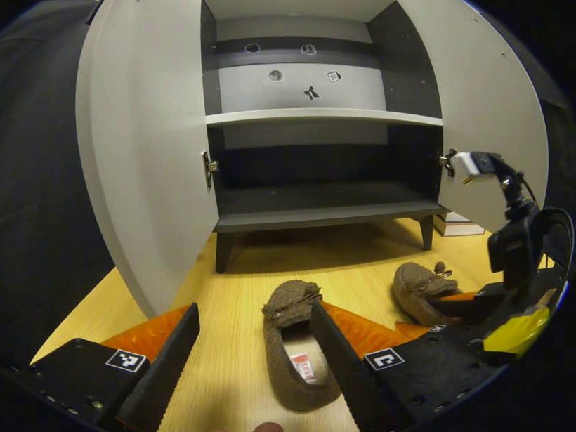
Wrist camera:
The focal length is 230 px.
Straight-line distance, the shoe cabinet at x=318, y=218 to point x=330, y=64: 528 millimetres.
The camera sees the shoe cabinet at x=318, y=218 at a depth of 372 millimetres.
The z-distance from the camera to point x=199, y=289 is 370 millimetres.
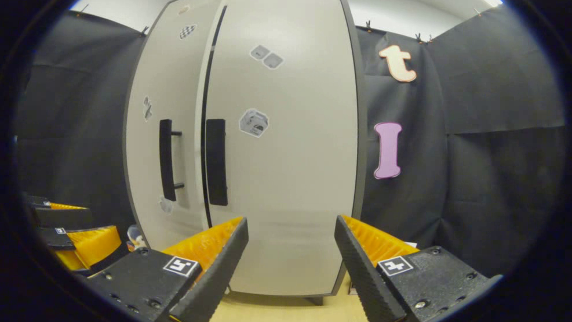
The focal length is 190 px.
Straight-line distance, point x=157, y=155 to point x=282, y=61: 246 millimetres.
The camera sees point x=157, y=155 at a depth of 245 millimetres.
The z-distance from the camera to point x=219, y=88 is 214 millimetres.
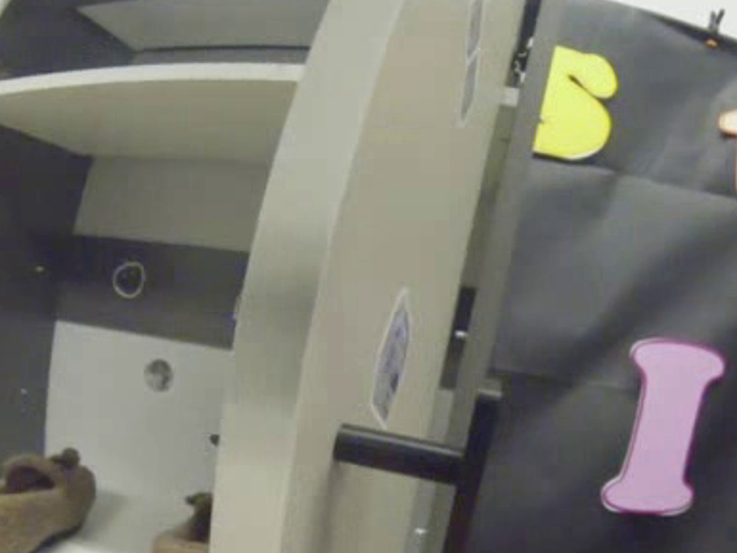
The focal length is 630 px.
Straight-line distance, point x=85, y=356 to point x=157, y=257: 165 millimetres.
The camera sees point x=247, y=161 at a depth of 696 millimetres.
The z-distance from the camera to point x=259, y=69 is 420 millimetres.
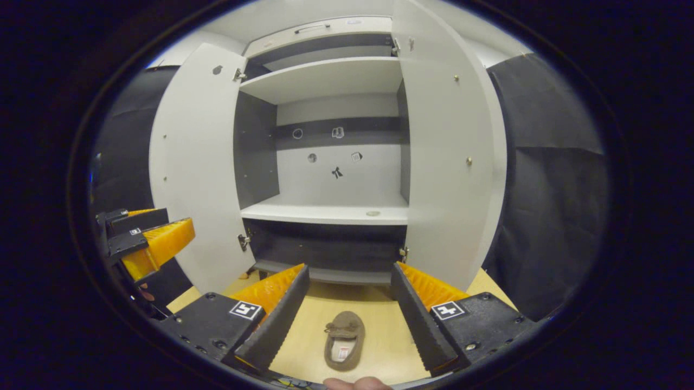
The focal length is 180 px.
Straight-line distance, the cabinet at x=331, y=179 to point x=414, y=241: 432 millimetres.
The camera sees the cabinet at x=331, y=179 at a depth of 650 millimetres.
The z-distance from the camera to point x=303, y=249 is 558 millimetres.
